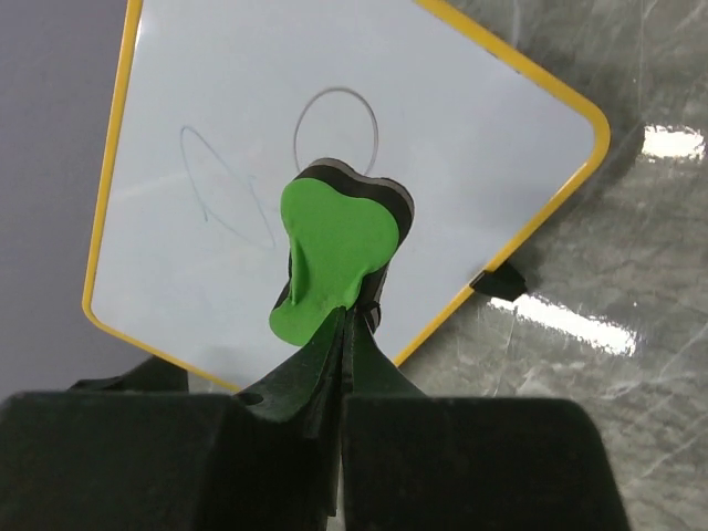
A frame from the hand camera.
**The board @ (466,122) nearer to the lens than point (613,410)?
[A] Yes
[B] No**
[A] Yes

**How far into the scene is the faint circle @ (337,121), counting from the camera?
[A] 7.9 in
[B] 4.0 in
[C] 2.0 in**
[A] 7.9 in

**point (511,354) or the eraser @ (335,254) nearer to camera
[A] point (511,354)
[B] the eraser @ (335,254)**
[B] the eraser @ (335,254)

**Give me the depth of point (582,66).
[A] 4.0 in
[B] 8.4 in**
[B] 8.4 in

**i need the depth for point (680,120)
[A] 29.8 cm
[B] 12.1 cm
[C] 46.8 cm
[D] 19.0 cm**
[D] 19.0 cm

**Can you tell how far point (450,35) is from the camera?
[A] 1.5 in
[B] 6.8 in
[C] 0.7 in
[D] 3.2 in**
[B] 6.8 in

